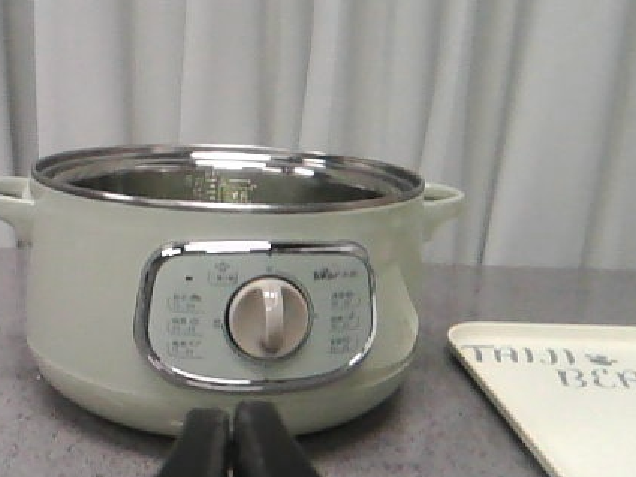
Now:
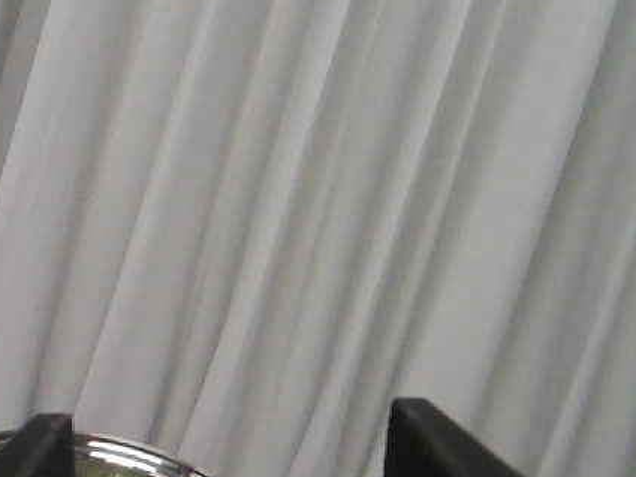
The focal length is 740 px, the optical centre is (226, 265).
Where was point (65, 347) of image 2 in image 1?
[148, 119]
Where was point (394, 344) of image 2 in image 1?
[503, 27]
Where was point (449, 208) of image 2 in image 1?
out of view
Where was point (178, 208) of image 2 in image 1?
out of view
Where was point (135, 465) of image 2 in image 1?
[245, 166]
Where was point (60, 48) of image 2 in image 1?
out of view
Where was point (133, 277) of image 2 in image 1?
[199, 17]
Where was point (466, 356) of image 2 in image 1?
[589, 16]
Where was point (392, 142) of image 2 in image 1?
out of view
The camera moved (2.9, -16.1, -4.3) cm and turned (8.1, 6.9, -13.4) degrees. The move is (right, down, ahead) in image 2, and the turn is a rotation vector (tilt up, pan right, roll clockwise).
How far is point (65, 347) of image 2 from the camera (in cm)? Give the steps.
In image 1: (148, 119)
Lens distortion: small
Corrected for the turn = (148, 119) rotated by (-8.1, -6.9, 13.4) degrees = (83, 199)
Shift in y = 199 − 347 = -148 px
Pixels from centre = 199 − 265 = -66 px
Depth = (focal length × move down − pixels from centre × move ahead) / shift = (740 × (-16.1) − (-66) × (-4.3)) / (-148) = (-11914 − 283.8) / (-148) = -12197.8 / (-148) = 82.4 cm
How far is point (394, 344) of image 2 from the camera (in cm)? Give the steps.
In image 1: (503, 27)
Lens distortion: small
Corrected for the turn = (503, 27) rotated by (-8.1, -6.9, 13.4) degrees = (432, 199)
Shift in y = 199 − 344 = -145 px
Pixels from centre = 199 − 265 = -66 px
Depth = (focal length × move down − pixels from centre × move ahead) / shift = (740 × (-16.1) − (-66) × (-4.3)) / (-145) = (-11914 − 283.8) / (-145) = -12197.8 / (-145) = 84.1 cm
